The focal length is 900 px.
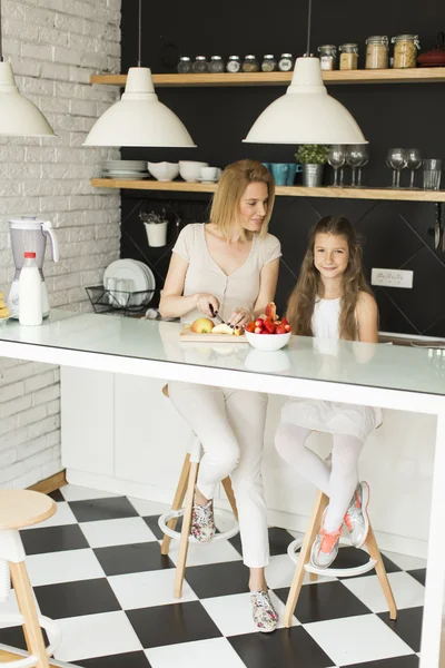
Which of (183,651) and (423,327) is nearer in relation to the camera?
(183,651)

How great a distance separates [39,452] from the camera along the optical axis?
4.12 m

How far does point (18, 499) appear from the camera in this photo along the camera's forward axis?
2391 millimetres

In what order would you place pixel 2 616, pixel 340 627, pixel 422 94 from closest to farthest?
pixel 2 616 < pixel 340 627 < pixel 422 94

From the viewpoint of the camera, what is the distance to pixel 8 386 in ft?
12.8

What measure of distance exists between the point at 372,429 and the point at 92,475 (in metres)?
1.64

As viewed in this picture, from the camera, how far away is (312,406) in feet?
9.96

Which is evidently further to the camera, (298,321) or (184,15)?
(184,15)

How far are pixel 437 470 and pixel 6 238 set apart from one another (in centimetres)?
224

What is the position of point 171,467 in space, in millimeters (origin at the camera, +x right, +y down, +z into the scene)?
(-220, 578, 3926)

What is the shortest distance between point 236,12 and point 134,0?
56 cm

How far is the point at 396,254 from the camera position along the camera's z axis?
4141 millimetres

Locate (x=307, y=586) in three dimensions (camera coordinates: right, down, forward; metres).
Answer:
(0.31, 0.92, 3.28)

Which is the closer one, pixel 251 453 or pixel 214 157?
pixel 251 453

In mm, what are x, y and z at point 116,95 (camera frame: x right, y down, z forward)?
(-533, -1198, 4535)

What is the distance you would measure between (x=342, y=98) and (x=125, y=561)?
2251 mm

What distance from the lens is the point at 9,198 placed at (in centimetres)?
382

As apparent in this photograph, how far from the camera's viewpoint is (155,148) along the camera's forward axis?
181 inches

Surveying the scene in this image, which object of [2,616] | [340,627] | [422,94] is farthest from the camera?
[422,94]

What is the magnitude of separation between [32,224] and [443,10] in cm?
205

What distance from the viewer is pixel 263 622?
2930mm

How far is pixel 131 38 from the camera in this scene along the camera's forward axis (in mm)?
4477

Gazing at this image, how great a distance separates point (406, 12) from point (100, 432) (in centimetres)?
229
